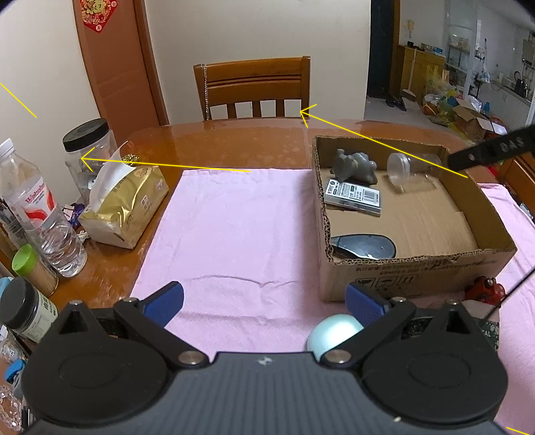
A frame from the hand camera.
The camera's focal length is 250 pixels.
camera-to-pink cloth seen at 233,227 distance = 1.1 feet
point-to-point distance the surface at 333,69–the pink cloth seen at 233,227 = 6.4 feet
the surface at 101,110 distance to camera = 3.7 feet
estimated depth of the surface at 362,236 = 0.9 feet
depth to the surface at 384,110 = 8.7 feet
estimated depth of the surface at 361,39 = 4.8 feet
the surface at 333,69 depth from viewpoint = 5.5 feet
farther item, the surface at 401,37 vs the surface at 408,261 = the surface at 401,37
